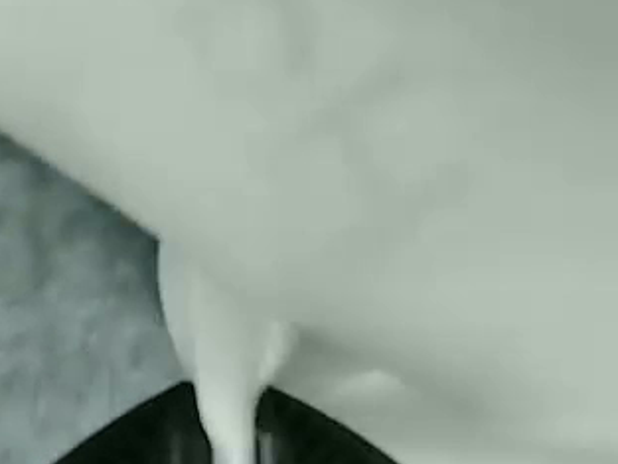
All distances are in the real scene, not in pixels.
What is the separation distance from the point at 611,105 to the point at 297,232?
0.045 meters

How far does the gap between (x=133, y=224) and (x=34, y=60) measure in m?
0.026

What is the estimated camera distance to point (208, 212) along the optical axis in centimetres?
12.1

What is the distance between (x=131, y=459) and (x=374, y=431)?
46mm

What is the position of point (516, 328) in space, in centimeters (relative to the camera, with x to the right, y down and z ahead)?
(3.1, 1.4, 13.4)

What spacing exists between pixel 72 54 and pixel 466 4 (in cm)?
4.9

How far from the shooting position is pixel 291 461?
0.114 meters

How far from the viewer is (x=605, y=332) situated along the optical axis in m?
0.136

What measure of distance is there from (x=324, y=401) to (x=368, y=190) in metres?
0.036

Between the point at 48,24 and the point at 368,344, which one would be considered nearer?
the point at 48,24

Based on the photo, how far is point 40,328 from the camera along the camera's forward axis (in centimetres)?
13.3

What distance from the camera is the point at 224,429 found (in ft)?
0.408

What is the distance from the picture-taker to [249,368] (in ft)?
0.431

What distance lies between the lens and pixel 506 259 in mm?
129

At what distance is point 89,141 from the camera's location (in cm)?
11.6

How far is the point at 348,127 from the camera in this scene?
11.8cm

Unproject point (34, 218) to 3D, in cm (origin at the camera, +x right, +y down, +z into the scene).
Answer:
(-3.9, -0.2, 12.4)

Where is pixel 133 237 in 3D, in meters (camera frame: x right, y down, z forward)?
(-0.025, 0.001, 0.125)

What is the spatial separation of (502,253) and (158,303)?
0.165ft

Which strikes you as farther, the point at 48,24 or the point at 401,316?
the point at 401,316

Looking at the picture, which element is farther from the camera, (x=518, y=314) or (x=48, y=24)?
(x=518, y=314)
